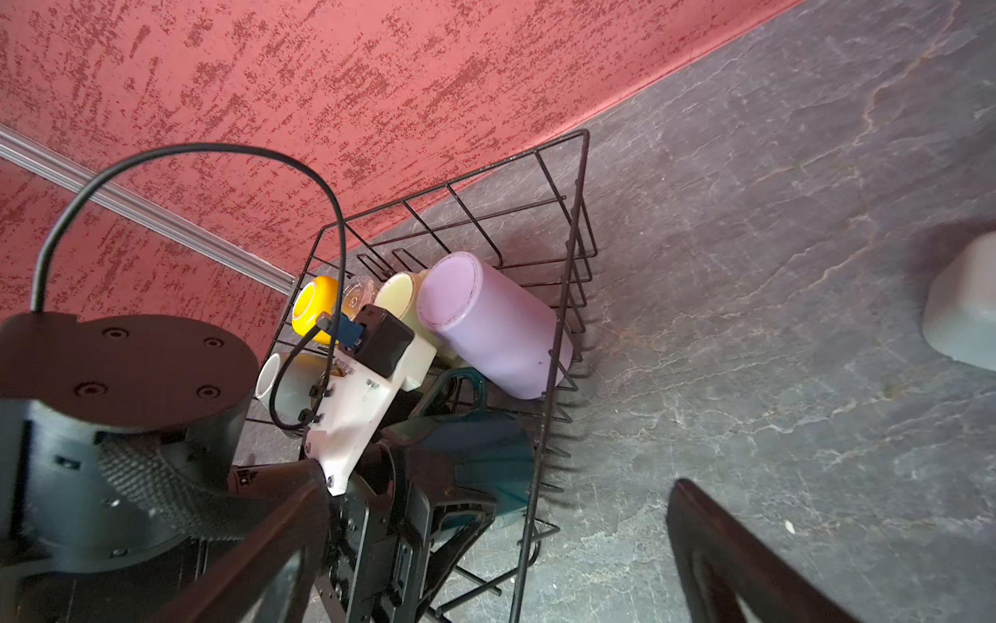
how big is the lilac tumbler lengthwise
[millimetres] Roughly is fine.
The true length of the lilac tumbler, not its pixel size, is 120 mm.

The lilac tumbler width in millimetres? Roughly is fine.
The lilac tumbler has a width of 67 mm.

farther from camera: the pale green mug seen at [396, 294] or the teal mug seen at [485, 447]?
Of the pale green mug seen at [396, 294] and the teal mug seen at [485, 447], the one sitting further away is the pale green mug.

